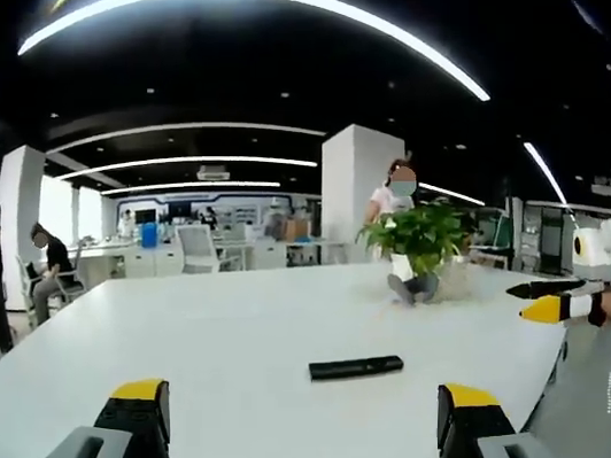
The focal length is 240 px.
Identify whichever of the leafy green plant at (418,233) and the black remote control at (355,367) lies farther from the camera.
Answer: leafy green plant
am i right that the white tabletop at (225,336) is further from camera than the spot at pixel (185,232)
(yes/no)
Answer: no
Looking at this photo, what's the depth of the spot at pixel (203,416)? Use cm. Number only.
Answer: 20.9
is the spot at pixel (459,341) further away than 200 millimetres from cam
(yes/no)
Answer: yes
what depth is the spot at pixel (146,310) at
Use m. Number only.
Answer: 0.548
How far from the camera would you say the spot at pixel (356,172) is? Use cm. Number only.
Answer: 301.0
